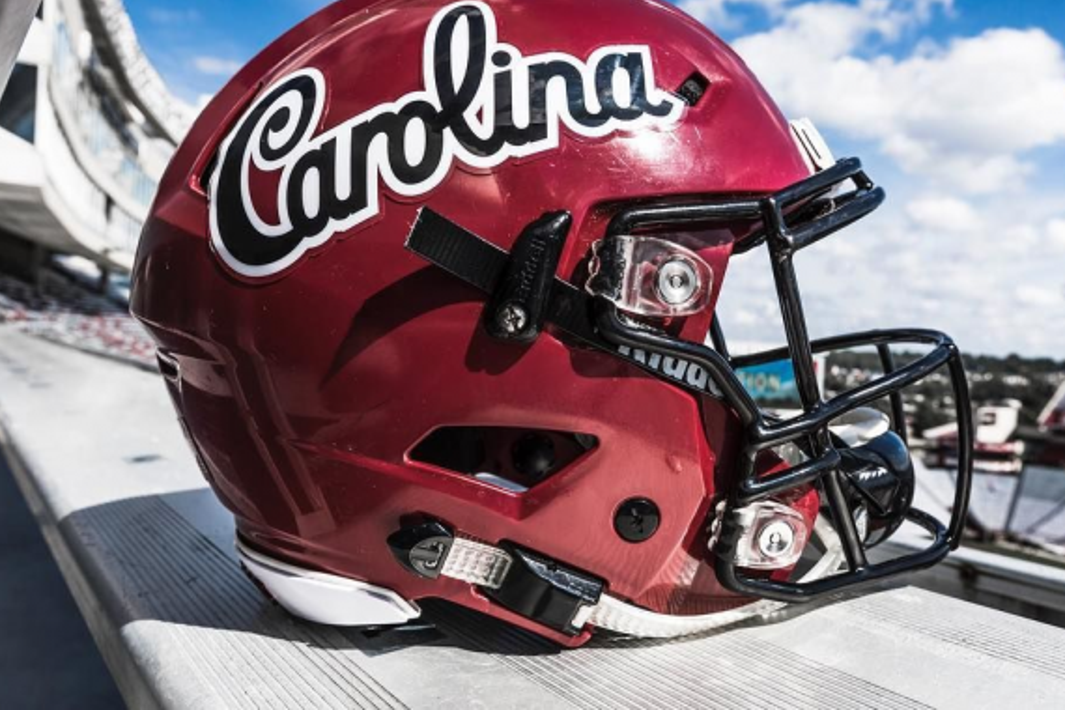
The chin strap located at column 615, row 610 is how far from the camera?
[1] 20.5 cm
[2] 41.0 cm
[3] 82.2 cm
[2]
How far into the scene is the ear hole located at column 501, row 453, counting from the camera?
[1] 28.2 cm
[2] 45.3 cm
[2]
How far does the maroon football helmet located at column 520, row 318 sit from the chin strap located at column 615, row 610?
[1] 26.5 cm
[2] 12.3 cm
[2]
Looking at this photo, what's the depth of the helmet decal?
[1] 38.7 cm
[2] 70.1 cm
[1]
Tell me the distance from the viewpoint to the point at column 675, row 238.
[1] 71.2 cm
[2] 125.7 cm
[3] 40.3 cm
[3]
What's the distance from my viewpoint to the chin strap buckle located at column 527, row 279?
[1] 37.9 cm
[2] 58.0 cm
[1]
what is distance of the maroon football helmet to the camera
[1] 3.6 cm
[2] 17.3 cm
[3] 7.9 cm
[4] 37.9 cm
[4]
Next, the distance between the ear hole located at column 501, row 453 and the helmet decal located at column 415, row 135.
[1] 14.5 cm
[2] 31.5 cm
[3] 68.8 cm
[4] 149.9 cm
[1]
